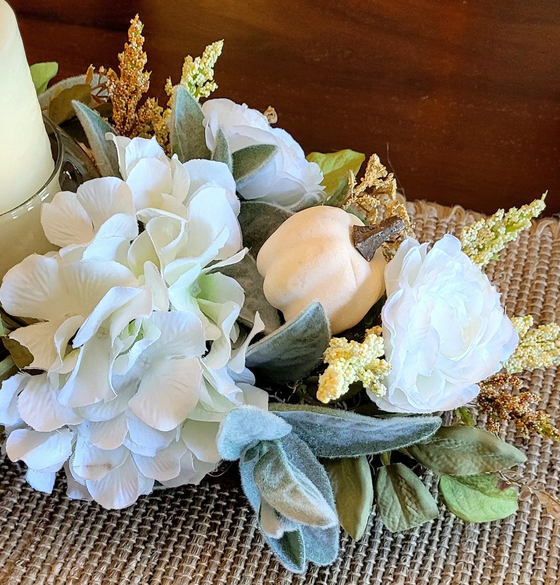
Between the eucalyptus leaf at pixel (353, 430) and the white hydrangea petal at pixel (168, 393), the distance is 9.4 centimetres.
Between the white rose at pixel (440, 327) and the cream pumpkin at pixel (321, 267), the distance is 6.4 centimetres.
To fit around the cream pumpkin at pixel (321, 267), the fingers should spread 6.1 centimetres.
The real width of the white hydrangea petal at pixel (168, 393) is roughly 3.8 centimetres.
The distance between the lens and the cream pumpkin at pixel (321, 267) is 52.3 centimetres.
